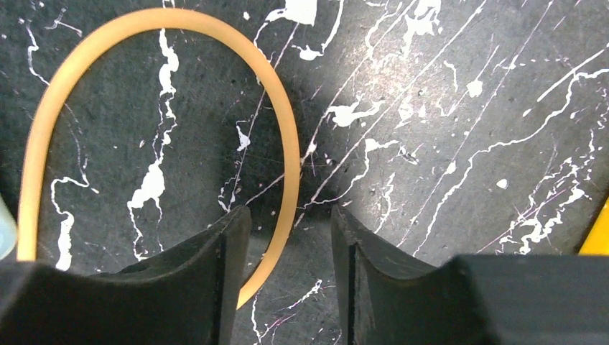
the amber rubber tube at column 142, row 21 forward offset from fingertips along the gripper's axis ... 1.7 inches
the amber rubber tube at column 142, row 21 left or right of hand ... left
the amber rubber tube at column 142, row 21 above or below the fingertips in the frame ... above
